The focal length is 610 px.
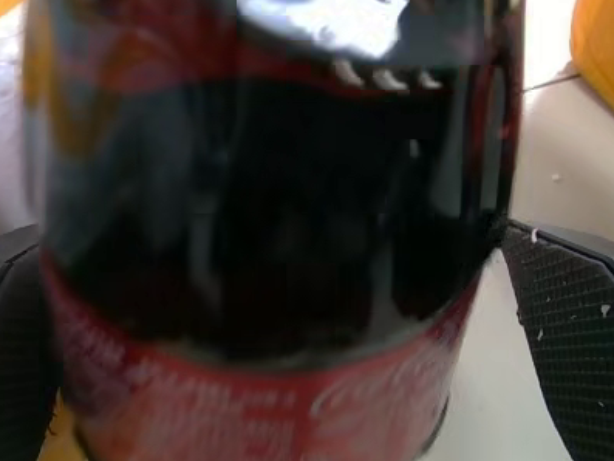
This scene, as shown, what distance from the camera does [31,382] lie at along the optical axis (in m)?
0.071

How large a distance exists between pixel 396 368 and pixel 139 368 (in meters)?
0.025

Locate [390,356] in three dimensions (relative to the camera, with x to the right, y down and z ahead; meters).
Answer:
(0.008, 0.012, 0.060)

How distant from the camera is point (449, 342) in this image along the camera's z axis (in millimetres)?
70

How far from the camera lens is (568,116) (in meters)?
0.230

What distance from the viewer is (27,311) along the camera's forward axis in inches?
2.71

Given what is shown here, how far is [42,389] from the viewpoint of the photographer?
0.073m

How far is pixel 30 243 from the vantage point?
0.071 m

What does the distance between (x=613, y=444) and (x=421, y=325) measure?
0.104 ft

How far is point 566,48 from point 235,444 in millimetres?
250

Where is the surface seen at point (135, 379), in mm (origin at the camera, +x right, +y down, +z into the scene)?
(-17, 15, 60)

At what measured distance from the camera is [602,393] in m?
0.078

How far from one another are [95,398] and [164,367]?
0.014 meters

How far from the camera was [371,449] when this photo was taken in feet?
0.216

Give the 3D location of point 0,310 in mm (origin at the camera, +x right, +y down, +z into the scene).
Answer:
(-33, 9, 64)

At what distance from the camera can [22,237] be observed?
7.2 centimetres
